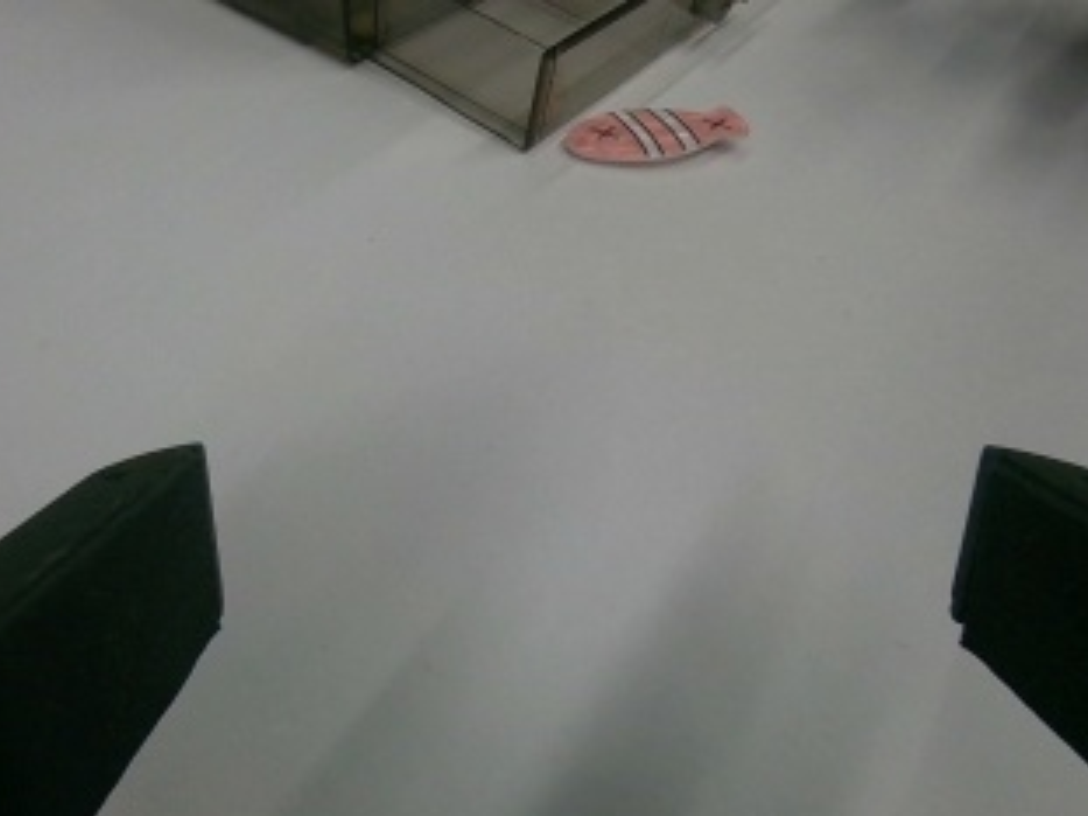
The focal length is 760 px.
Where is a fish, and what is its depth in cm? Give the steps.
Pixel: (645, 134)
Edges: (564, 139), (746, 132)
Apparent span = √((746 − 564)² + (139 − 132)²) = 182 px
Physical span ≈ 5.8 cm
Distance = focal length × physical span ÷ apparent span = 760 × 5.8 ÷ 182 = 24.2 cm
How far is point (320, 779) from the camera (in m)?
0.12
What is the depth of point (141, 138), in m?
0.21
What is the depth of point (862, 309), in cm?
20.5
